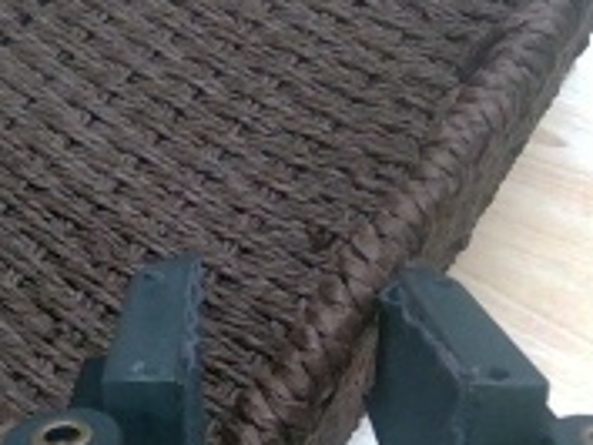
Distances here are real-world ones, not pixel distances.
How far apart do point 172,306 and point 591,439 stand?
0.048m

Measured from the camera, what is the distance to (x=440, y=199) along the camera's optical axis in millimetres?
131

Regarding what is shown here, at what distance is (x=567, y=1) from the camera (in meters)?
0.181

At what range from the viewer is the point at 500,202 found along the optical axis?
24.7 cm

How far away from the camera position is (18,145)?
0.215 metres

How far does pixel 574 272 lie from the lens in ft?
0.767

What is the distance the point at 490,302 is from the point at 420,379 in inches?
5.89

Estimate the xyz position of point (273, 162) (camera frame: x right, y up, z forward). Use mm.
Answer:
(-7, 17, 218)

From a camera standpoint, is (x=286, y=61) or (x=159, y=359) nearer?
(x=159, y=359)

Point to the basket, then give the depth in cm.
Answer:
(72, 92), 22.7 cm

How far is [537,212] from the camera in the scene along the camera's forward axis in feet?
0.803

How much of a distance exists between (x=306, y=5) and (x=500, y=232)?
9.9 cm

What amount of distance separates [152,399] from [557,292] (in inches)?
7.21

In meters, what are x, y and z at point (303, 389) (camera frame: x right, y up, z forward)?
(0.001, -0.023, 0.100)

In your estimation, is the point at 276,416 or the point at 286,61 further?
the point at 286,61

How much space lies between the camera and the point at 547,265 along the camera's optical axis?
0.771 ft

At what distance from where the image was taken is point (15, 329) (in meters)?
0.181
